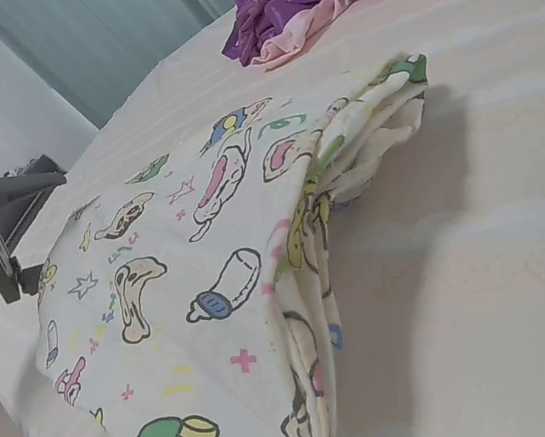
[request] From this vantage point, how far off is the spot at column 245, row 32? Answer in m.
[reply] 0.450m
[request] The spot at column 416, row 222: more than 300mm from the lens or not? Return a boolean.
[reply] false
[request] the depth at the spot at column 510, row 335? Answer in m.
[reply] 0.083m
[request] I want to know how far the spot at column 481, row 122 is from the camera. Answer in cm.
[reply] 14.3cm
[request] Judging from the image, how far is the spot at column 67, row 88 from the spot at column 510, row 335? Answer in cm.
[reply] 297.1cm
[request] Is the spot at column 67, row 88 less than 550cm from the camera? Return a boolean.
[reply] true
